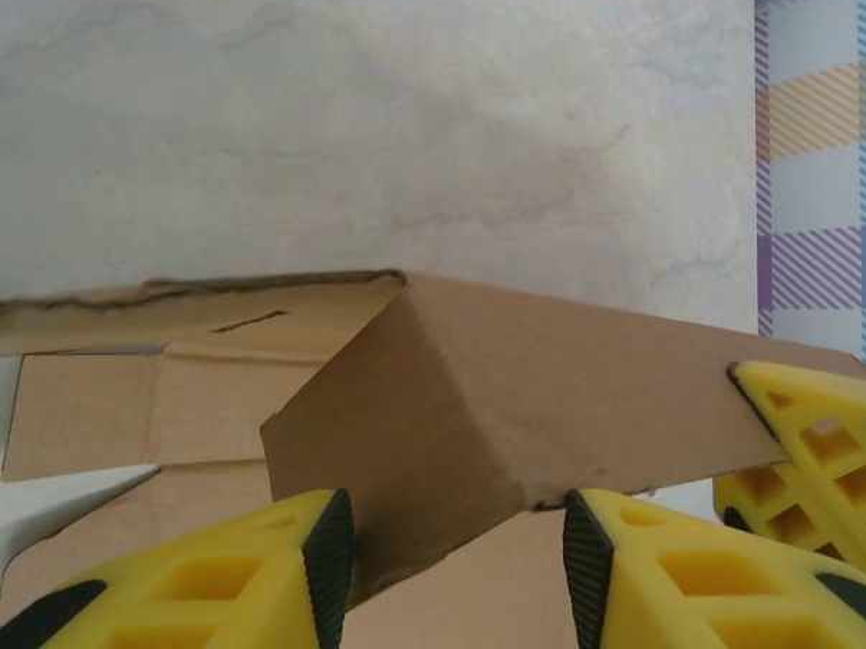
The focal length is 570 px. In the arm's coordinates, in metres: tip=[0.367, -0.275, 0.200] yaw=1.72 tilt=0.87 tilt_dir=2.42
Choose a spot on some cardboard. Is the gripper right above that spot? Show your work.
Cardboard: at (454, 401)
Where the gripper would land: (456, 519)
Offset right in the picture: about 0.001 m
Offset up in the picture: about 0.020 m
Picture right, in the arm's axes = (cos(yaw), sin(yaw)) = (cos(1.72), sin(1.72)) = (-0.149, 0.989)
Picture up, in the arm's axes = (-sin(yaw), cos(yaw)) = (-0.989, -0.149)
Move = offset right * picture right + offset up * picture up = 0.001 * (-0.149, 0.989) + 0.020 * (-0.989, -0.149) = (-0.020, -0.002) m
Target = tip + move = (0.367, -0.275) + (-0.020, -0.002) = (0.347, -0.277) m
Length of the move = sqrt((-0.020)^2 + (-0.002)^2) = 0.02010 m
Lined up (within 0.02 m)? 0.02010 >= 0.02, so no
